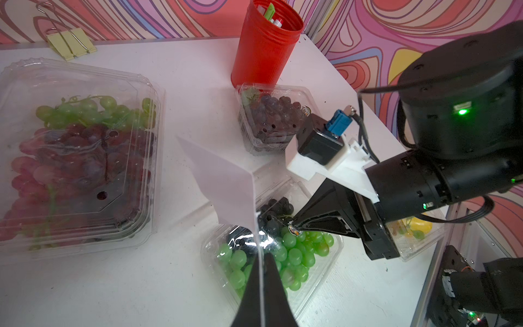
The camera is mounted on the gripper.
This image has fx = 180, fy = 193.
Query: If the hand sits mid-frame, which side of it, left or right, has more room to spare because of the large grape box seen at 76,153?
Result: right
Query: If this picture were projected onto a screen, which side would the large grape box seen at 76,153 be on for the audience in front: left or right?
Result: left
